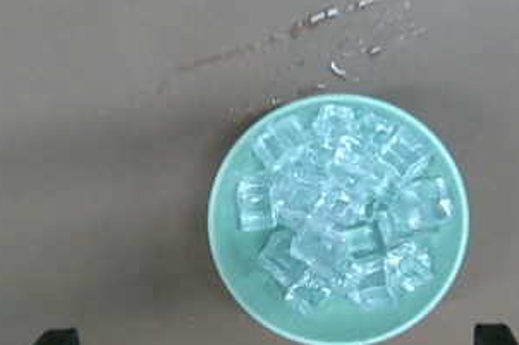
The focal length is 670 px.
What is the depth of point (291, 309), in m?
0.359
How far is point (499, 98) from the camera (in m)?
0.387
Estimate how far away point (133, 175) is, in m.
0.393
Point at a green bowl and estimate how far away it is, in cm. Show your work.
Position in the image: (339, 325)
Endpoints: (208, 221), (468, 221)
Span in pixels = 468 - 208 = 260 px
True span: about 13.3 cm
Distance = focal length * true span / span in pixels = 670 * 13.3 / 260 = 34.3 cm
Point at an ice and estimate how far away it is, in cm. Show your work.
Position in the image: (255, 189)
Endpoints: (252, 176), (258, 231)
Span in pixels = sqrt((258 - 252)^2 + (231 - 176)^2) = 55 px
True span: about 3.0 cm
Distance = focal length * true span / span in pixels = 670 * 3.0 / 55 = 36.5 cm
